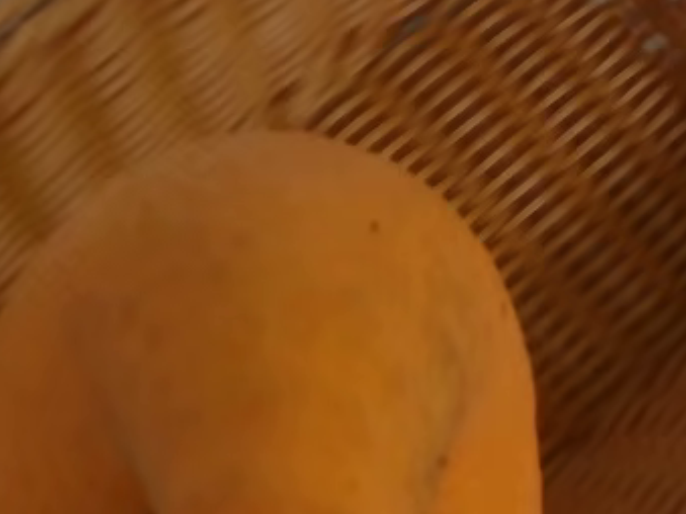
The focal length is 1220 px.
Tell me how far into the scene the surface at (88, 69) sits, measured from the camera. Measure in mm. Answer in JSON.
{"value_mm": 253}

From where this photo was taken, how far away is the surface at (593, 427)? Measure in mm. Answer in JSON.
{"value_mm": 312}

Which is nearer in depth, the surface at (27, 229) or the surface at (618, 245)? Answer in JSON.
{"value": "surface at (27, 229)"}

